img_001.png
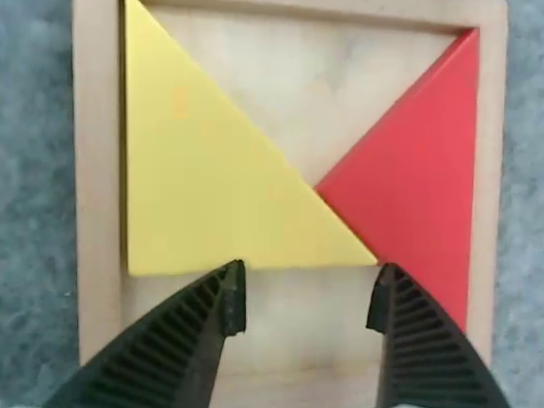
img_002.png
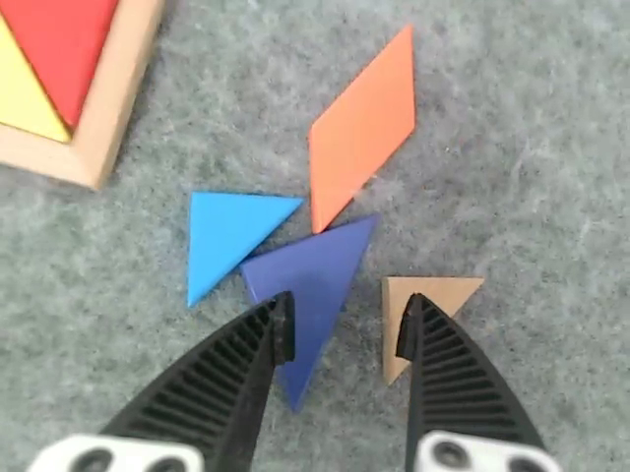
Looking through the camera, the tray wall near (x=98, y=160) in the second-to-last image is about 11.9 centimetres away.
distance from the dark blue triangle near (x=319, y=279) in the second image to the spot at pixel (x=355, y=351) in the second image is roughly 2.8 centimetres
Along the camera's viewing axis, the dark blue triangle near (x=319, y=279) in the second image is 14.1 centimetres out.
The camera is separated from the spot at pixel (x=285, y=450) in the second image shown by 14.2 centimetres.
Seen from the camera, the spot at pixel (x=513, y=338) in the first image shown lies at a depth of 16.0 centimetres.
